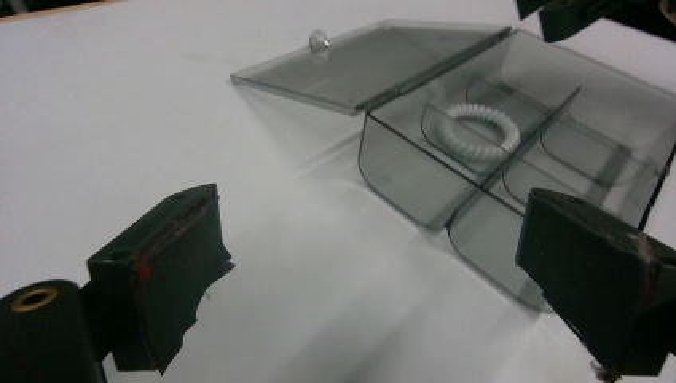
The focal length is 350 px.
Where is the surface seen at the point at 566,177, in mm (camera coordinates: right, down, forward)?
(146, -9, 220)

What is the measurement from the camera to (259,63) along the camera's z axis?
276mm

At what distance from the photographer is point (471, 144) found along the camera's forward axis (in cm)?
23.2

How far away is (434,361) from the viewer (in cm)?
13.9

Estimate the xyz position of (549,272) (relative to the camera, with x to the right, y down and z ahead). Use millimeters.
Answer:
(50, 19, 81)

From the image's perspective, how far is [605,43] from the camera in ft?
1.253

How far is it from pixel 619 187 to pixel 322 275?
0.647ft

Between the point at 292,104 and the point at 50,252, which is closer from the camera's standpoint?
the point at 50,252

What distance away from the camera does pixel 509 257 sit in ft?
0.496

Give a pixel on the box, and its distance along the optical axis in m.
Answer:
(407, 169), 0.168 m

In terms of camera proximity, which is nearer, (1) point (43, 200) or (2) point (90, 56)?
(1) point (43, 200)

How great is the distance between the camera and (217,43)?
0.950 ft

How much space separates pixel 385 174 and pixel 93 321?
0.469 ft

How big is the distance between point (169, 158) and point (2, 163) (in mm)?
83

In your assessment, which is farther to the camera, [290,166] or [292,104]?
[292,104]

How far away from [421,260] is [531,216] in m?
0.088

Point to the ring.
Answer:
(480, 131)

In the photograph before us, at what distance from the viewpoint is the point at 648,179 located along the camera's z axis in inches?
7.12

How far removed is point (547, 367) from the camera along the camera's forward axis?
142mm
